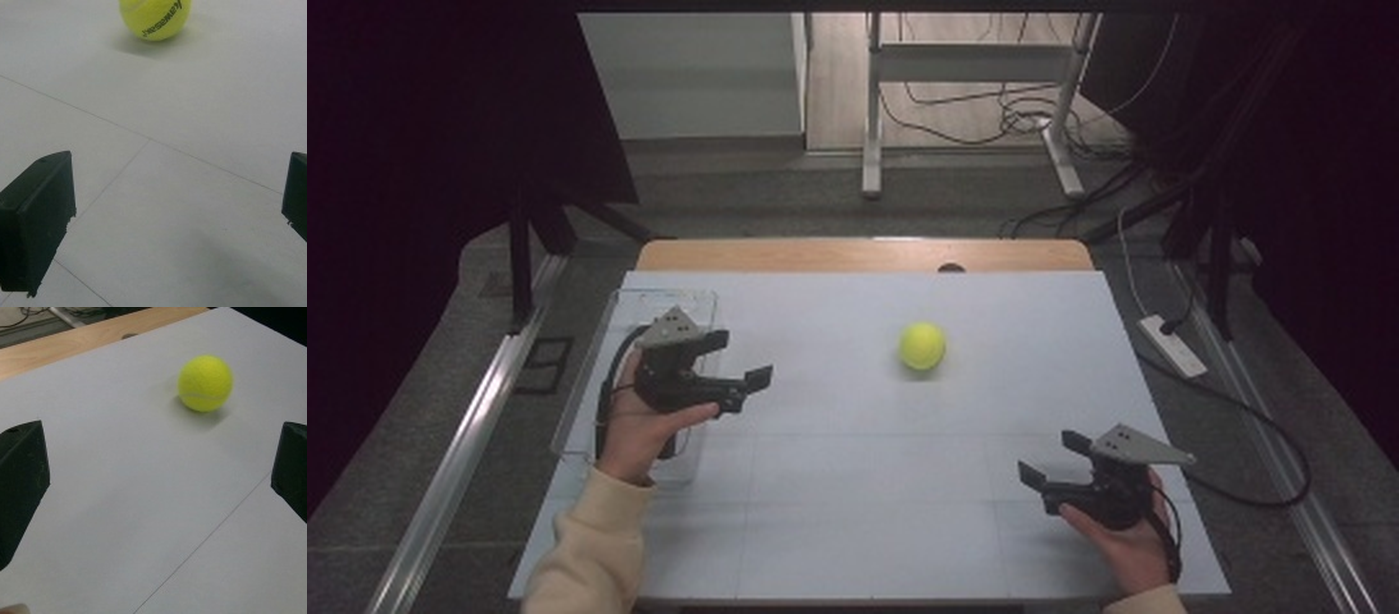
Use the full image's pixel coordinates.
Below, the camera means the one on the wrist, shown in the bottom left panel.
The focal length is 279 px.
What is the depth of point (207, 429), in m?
0.335
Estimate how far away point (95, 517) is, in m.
0.239
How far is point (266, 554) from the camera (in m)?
0.241
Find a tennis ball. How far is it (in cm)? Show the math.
Pixel: (205, 382)
Edge pixels: (204, 354), (204, 412)
Size in the image = 412 - 354 = 58 px
Real size: about 6.6 cm
Distance = focal length * real size / size in the image = 279 * 6.6 / 58 = 31.7 cm
